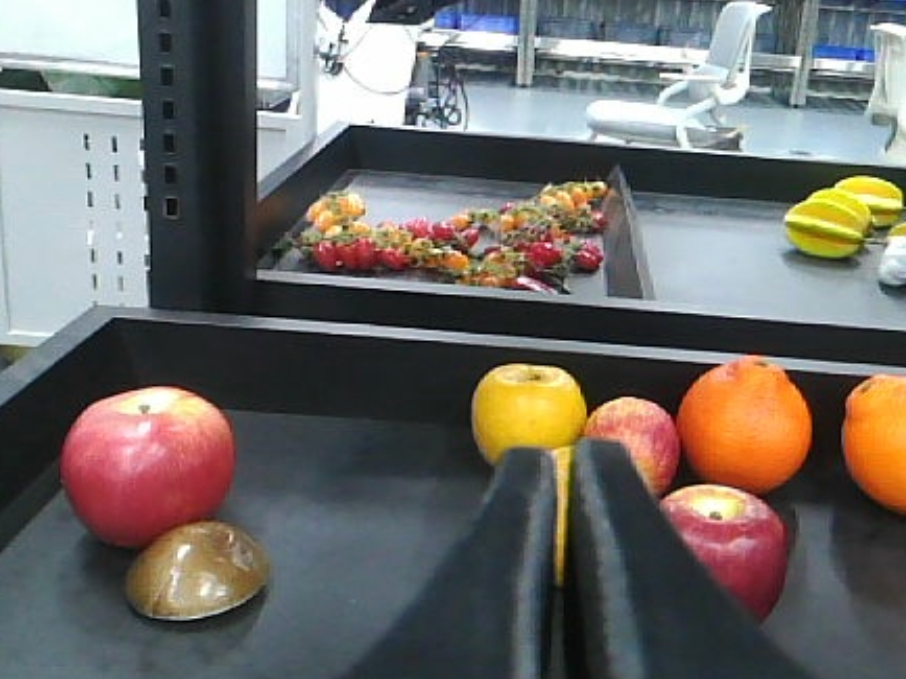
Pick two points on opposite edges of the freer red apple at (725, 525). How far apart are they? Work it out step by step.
Real span ≈ 7.2 cm
Opposite edges: (687, 487), (784, 584)
Span in the image = sqrt((784 - 687)^2 + (584 - 487)^2) = 137 px
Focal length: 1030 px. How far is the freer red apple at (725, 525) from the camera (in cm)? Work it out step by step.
Depth = focal length * real span / span in the image = 1030 * 7.2 / 137 = 54.1 cm
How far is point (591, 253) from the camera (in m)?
1.19
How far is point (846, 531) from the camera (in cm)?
68.6
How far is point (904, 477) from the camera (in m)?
0.68
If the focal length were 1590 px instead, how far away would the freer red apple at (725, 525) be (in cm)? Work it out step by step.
Depth = focal length * real span / span in the image = 1590 * 7.2 / 137 = 83.6 cm
